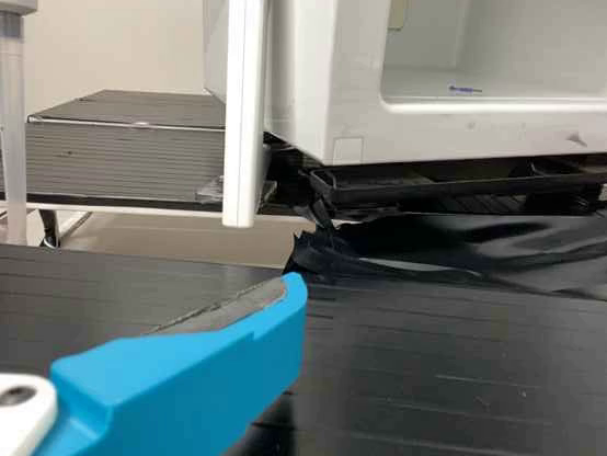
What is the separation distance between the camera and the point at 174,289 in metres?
0.245

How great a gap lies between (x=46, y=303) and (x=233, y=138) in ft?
0.427

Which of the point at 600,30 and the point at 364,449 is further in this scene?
the point at 600,30

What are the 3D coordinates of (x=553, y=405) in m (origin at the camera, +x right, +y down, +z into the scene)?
(0.095, 0.067, 0.192)

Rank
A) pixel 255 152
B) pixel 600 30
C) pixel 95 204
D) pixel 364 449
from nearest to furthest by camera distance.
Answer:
pixel 364 449, pixel 255 152, pixel 95 204, pixel 600 30

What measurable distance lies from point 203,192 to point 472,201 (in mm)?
205

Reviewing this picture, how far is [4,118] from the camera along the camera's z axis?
0.963 feet

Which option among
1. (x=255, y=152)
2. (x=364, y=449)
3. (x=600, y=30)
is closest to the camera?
(x=364, y=449)

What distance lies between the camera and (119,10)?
3.257 ft

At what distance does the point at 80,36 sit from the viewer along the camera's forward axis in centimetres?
101.4

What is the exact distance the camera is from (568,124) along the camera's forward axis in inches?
14.29

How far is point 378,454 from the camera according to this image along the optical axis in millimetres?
165

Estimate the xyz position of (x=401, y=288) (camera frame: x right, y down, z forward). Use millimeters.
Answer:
(52, 32, 264)

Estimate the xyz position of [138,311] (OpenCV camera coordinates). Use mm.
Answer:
(-76, 38, 227)

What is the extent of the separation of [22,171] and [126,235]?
79 millimetres

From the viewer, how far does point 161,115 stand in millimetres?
636

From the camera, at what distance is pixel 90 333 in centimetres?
21.1

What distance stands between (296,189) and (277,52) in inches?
4.18

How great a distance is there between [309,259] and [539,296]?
4.89 inches

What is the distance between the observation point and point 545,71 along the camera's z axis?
50.4cm

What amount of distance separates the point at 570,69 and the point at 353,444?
1.488 ft

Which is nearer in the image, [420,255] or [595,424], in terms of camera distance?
[595,424]

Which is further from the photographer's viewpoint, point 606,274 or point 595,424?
point 606,274
